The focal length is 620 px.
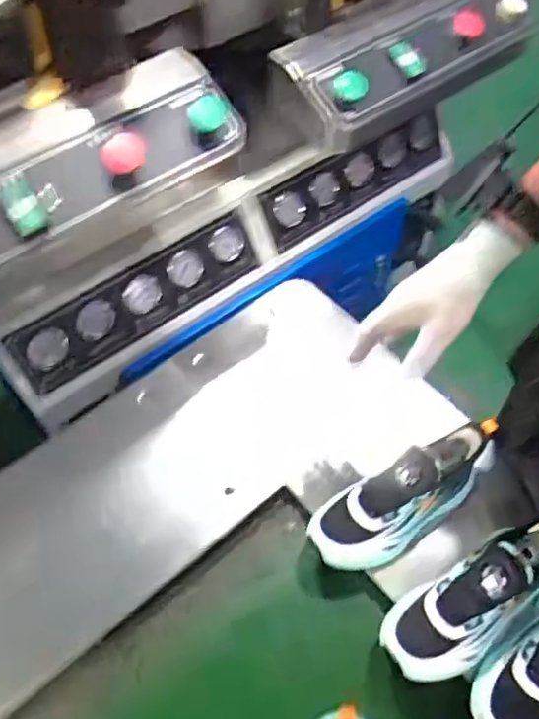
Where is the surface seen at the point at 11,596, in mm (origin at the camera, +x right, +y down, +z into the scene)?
(-308, 282, 729)

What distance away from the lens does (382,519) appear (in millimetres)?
674

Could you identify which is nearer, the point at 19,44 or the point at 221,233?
the point at 19,44

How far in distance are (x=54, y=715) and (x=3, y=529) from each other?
0.22 metres

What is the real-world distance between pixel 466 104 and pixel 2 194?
887 millimetres

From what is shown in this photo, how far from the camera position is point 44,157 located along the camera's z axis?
0.67m

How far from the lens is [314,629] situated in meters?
0.70

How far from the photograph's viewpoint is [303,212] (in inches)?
42.72

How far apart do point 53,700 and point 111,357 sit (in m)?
0.48

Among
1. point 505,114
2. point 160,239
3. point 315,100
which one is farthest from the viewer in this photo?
point 505,114

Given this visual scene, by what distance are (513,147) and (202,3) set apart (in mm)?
721

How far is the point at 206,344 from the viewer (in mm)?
848

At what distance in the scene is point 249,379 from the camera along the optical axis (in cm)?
84.7

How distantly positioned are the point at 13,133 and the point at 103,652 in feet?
1.89

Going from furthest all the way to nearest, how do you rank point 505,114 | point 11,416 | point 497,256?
1. point 11,416
2. point 505,114
3. point 497,256

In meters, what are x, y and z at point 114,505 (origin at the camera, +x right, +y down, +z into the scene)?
(-0.198, 0.187, 0.786)

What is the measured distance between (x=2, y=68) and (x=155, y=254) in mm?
334

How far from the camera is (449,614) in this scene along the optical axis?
0.62 m

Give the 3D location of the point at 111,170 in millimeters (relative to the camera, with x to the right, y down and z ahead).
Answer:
(-166, -200, 649)

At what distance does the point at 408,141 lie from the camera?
1.15 m

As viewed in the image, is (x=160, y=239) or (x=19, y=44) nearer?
(x=19, y=44)

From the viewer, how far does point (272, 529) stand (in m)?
0.74

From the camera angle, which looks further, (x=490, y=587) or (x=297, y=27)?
(x=297, y=27)
